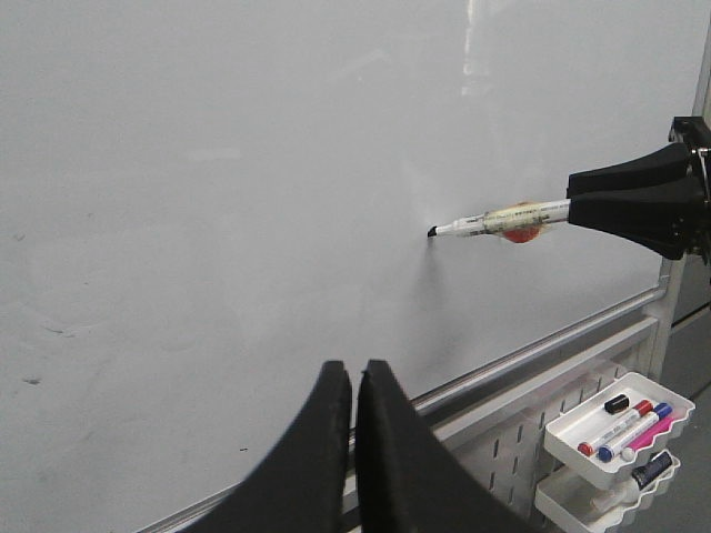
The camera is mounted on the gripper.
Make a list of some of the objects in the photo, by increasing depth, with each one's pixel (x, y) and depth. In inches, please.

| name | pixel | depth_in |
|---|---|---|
| whiteboard | [204, 207] | 11.8 |
| pink marker | [646, 439] | 25.1 |
| white plastic tray | [563, 434] | 25.1 |
| white plastic tray | [564, 498] | 25.8 |
| black marker cap | [619, 403] | 27.6 |

